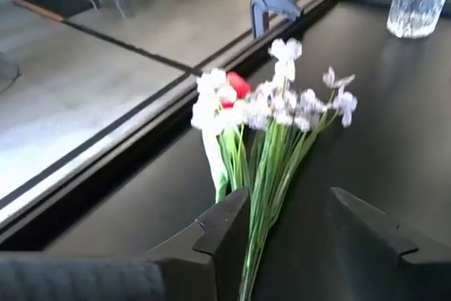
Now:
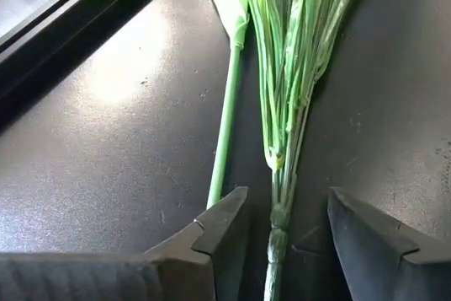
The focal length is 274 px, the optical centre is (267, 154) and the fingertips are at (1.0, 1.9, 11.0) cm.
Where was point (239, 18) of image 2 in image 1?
[222, 177]
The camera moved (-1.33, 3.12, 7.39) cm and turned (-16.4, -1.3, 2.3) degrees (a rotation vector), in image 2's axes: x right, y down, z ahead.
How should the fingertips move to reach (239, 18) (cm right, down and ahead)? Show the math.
Same point in image 1: (222, 177)
Lens distortion: small
Corrected for the turn = (222, 177) rotated by (16.4, 1.3, -2.3) degrees = (227, 100)
Parallax in y = 100 - 18 = 82 px
Pixels from centre = 100 - 154 = -54 px
Depth = (focal length * move down - pixels from centre * move ahead) / parallax = (274 * 3.12 - (-54) * 7.39) / 82 = (854.88 - (-399.06)) / 82 = 1253.94 / 82 = 15.3 cm
Right of the camera = (x - centre x) * depth / focal length = (239 - 267) * 15.3 / 274 = -1.6 cm
Down from the camera = (y - centre y) * depth / focal length = (18 - 154) * 15.3 / 274 = -7.6 cm
From the fingertips = (right, down, depth) - fingertips = (-1.6, -7.6, 15.3) - (1.0, 1.9, 11.0) = (-2.6, -9.5, 4.3) cm
Would closing now pinch that exact spot? no
